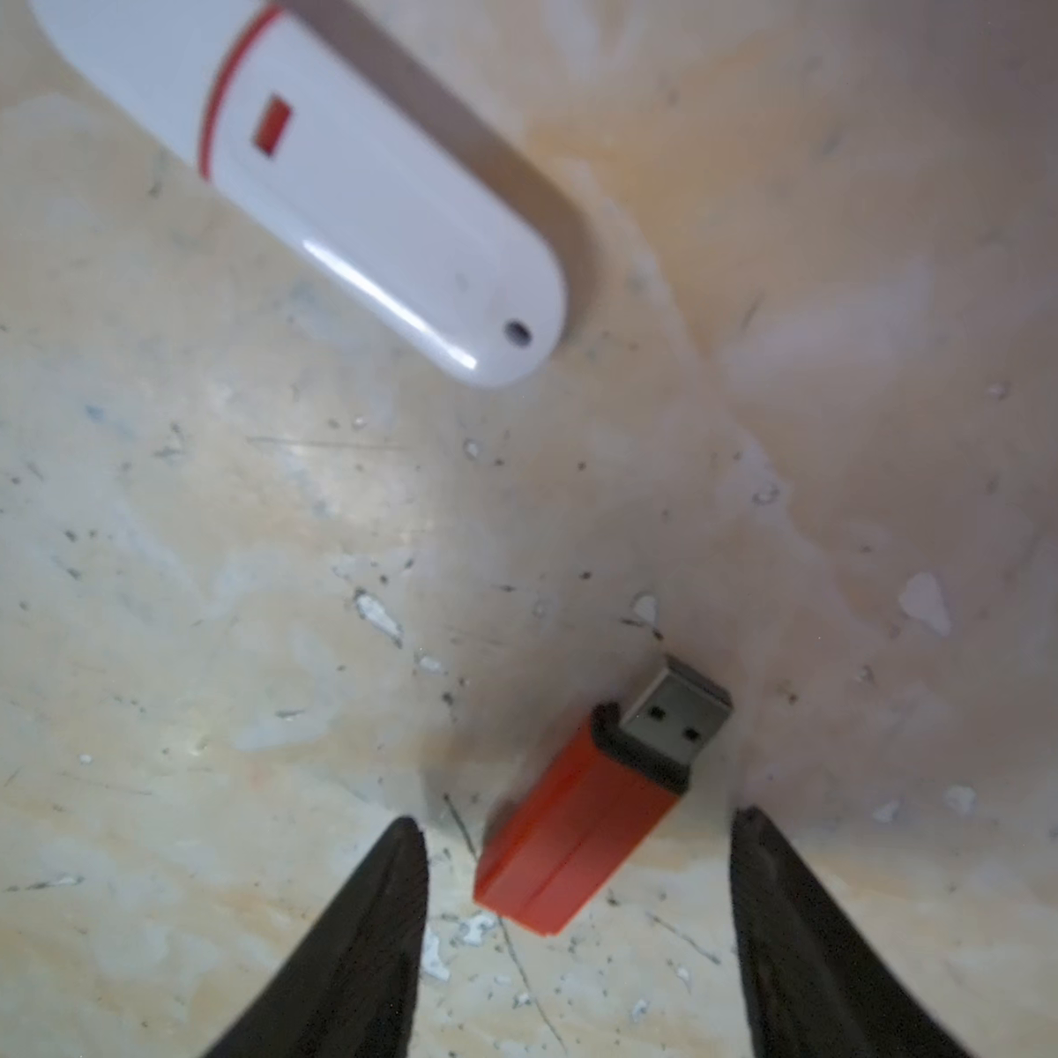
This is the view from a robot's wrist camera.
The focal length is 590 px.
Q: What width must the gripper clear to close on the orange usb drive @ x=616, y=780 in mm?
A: 18 millimeters
